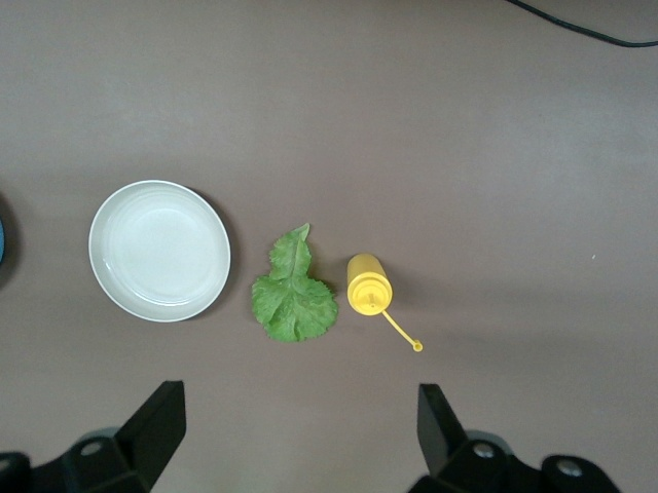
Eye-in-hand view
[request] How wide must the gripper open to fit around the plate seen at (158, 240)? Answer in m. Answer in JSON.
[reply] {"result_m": 0.197}
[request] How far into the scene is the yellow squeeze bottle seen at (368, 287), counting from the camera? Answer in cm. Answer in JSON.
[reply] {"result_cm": 41.3}
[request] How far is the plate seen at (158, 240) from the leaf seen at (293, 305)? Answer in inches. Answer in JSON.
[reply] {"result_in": 8.3}
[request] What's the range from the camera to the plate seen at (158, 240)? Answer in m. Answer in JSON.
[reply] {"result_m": 0.562}
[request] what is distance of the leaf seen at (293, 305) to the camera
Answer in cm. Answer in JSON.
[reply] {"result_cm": 56.2}
